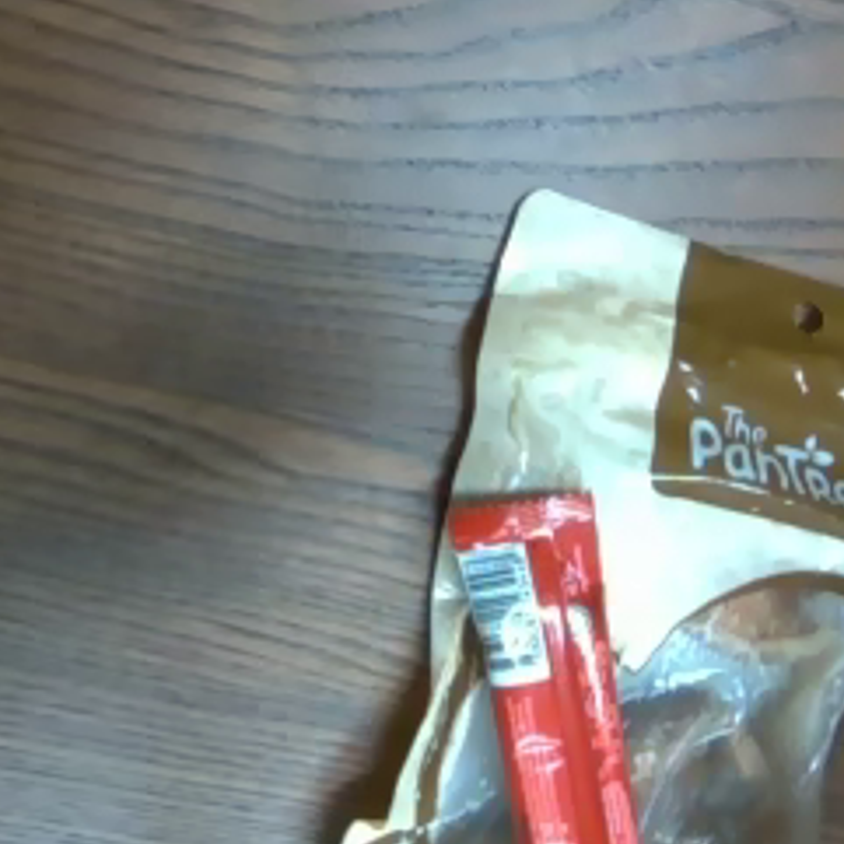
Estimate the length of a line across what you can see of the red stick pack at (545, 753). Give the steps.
Real size ~ 2.8 cm
Endpoints: (504, 760), (622, 743)
Size in the image = sqrt((622 - 504)**2 + (760 - 743)**2) = 119 px
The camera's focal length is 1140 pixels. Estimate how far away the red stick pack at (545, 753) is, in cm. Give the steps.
Depth = focal length * real size / size in the image = 1140 * 2.8 / 119 = 26.8 cm
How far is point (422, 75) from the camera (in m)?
0.262
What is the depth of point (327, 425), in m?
0.278
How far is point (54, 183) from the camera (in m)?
0.258
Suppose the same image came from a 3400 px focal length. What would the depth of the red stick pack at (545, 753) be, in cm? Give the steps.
Depth = focal length * real size / size in the image = 3400 * 2.8 / 119 = 80.0 cm
